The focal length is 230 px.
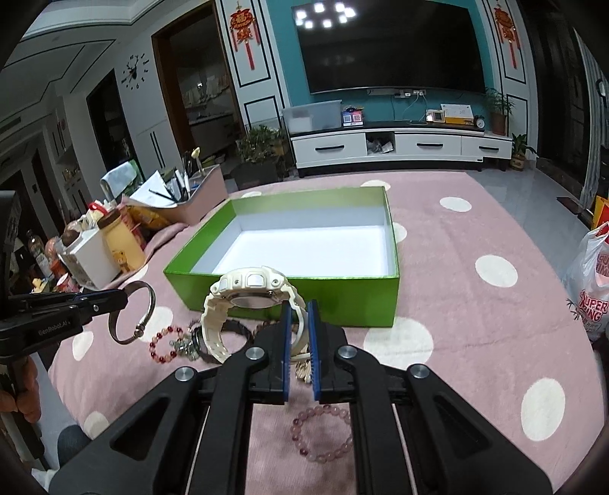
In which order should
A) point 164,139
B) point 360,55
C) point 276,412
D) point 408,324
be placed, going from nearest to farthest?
point 276,412, point 408,324, point 360,55, point 164,139

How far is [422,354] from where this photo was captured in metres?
0.189

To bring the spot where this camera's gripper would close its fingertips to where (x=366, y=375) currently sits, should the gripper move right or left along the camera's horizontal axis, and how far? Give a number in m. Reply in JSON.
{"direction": "right", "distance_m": 0.019}

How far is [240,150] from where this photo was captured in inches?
76.60

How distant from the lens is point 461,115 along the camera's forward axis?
151.1cm

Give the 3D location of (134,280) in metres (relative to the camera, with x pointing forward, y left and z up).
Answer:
(0.395, 0.346, -0.068)

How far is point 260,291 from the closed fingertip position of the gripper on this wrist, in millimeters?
27

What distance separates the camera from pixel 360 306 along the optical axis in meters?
0.213

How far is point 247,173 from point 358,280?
182.5 centimetres

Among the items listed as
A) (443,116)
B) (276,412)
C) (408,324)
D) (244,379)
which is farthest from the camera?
(443,116)

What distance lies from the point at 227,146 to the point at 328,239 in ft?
12.441

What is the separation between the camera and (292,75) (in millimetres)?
1694

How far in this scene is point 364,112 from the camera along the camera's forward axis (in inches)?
70.91

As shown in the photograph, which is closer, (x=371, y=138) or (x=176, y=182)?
(x=176, y=182)

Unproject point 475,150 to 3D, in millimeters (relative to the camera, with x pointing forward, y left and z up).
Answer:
(1455, -1482, 820)

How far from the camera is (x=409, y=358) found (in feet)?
0.625

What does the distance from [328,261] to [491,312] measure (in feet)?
0.767

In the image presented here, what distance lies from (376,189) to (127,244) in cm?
50.0

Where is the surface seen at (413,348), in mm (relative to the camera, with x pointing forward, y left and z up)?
(198, -111, -100)

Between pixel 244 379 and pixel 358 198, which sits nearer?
pixel 244 379

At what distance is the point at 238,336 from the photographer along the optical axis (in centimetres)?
25.4

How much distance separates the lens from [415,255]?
0.307 metres

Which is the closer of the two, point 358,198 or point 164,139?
point 358,198

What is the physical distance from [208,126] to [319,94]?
2013 mm

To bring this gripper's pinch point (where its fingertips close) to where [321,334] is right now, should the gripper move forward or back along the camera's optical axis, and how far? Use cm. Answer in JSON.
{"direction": "back", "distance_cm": 4.2}

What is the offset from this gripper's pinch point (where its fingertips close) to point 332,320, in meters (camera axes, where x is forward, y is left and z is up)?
(0.106, -0.031, -0.040)

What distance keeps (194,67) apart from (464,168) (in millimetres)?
4322
